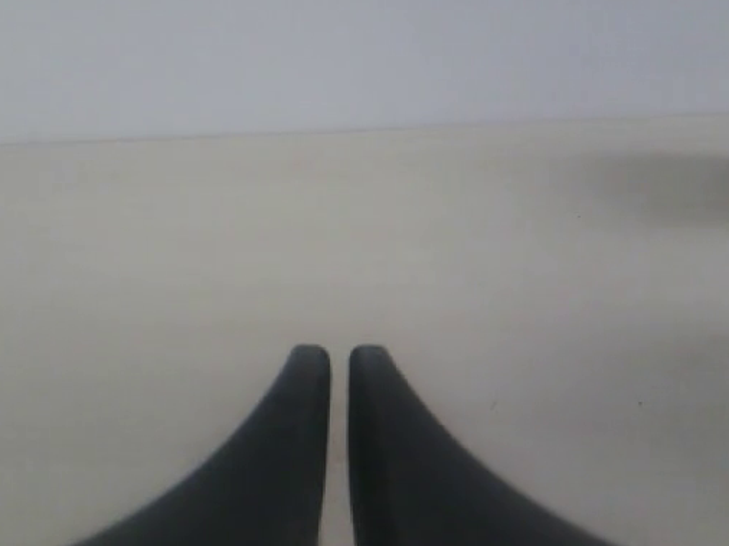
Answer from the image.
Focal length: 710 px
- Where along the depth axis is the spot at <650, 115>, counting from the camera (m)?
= 0.660
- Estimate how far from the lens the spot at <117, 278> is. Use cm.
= 48.7
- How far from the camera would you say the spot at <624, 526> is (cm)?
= 31.1
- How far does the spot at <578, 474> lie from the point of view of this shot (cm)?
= 33.3
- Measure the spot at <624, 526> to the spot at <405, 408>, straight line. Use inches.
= 10.0
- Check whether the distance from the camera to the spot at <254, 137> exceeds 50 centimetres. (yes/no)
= yes
